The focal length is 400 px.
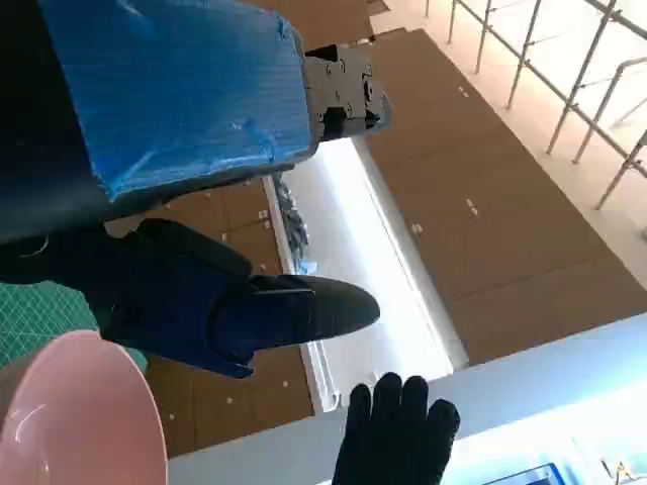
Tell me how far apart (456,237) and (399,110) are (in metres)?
1.160

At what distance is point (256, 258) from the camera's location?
2300 millimetres

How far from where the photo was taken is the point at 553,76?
9.904 ft

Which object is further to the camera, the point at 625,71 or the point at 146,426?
the point at 625,71

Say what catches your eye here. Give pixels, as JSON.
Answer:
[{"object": "glove", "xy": [396, 435]}]

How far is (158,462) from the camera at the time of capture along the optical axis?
344 millimetres

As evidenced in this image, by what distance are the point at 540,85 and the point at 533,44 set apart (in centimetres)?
32.1

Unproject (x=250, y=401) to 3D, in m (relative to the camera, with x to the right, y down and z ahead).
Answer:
(-0.328, 0.712, 1.796)

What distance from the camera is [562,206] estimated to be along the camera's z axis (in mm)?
2162

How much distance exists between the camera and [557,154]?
278.9cm

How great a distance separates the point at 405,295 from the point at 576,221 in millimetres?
987

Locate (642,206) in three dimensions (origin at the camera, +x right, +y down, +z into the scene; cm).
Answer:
(200.9, -24.2, 246.1)

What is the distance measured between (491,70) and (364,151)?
1.526 metres

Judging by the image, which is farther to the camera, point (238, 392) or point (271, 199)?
point (271, 199)

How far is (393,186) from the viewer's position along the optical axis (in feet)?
8.113

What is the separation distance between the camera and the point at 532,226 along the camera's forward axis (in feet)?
6.967

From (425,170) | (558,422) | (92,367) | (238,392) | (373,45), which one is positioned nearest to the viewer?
(92,367)

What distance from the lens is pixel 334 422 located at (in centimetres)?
103.3
